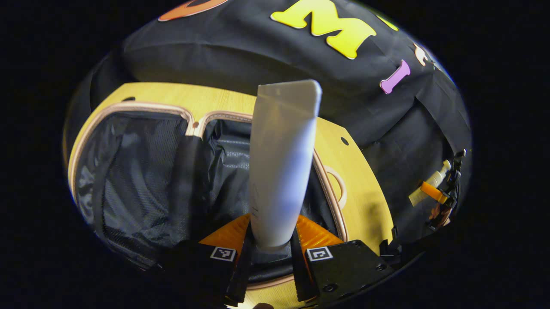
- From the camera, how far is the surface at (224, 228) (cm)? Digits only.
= 9.7
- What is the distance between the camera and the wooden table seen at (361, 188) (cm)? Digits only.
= 40.0
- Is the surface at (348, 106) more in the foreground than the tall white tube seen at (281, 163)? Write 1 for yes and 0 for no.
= 0
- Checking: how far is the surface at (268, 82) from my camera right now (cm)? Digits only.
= 37.5
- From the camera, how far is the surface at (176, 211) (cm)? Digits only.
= 9.3
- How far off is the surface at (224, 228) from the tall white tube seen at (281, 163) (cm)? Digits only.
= 8.9
